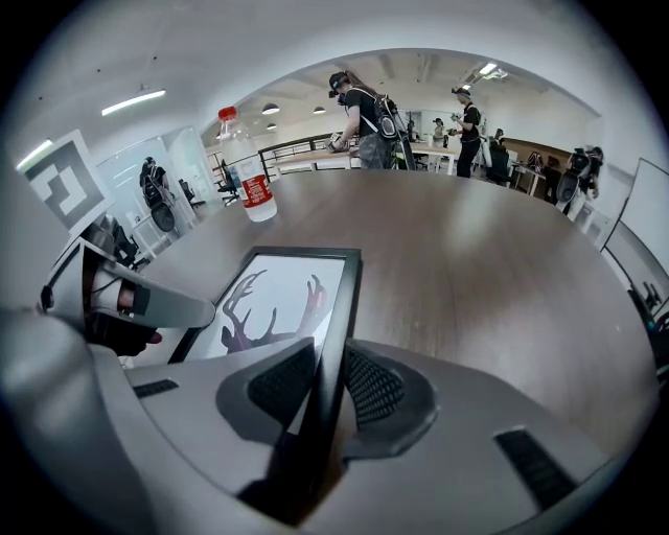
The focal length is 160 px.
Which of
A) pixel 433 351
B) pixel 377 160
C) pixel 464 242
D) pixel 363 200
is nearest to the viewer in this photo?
pixel 433 351

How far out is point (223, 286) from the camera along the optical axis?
178 millimetres

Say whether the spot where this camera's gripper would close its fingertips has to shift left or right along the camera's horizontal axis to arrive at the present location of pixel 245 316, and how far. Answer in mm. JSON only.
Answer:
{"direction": "left", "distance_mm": 74}

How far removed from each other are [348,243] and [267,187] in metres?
0.208

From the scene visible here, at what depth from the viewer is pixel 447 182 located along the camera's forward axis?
0.368 m

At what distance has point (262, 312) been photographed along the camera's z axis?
0.437ft

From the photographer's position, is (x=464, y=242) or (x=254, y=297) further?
(x=464, y=242)

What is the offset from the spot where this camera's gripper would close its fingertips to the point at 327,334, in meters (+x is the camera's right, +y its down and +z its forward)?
(0.004, 0.000, 0.006)

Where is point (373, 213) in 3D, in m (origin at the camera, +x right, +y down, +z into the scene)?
(0.071, -0.086, 0.260)

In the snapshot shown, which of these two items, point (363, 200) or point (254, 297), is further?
point (363, 200)

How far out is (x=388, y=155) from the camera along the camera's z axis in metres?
1.199

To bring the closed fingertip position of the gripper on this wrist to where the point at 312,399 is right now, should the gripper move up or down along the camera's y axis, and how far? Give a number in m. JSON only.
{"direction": "down", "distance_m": 0.032}

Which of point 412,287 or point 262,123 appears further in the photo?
point 262,123

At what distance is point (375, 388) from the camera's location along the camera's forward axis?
0.071 meters

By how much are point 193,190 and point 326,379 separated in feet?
19.643

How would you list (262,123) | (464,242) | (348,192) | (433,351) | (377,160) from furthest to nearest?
(262,123) → (377,160) → (348,192) → (464,242) → (433,351)

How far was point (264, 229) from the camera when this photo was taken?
27.5 cm

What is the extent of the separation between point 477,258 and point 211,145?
5.810m

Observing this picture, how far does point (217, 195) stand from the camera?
3546mm

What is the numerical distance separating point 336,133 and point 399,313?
1765mm

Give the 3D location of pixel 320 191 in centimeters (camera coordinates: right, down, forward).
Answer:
(-3.1, -18.9, 39.2)

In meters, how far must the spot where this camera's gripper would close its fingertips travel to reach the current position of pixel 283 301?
0.054

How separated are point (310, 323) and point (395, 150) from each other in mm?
1566

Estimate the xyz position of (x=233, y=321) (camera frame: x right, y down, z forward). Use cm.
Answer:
(-9.2, 5.4, 12.9)

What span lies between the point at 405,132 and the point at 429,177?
44.40 inches

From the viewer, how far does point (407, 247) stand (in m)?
0.186

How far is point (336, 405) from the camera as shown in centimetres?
7.8
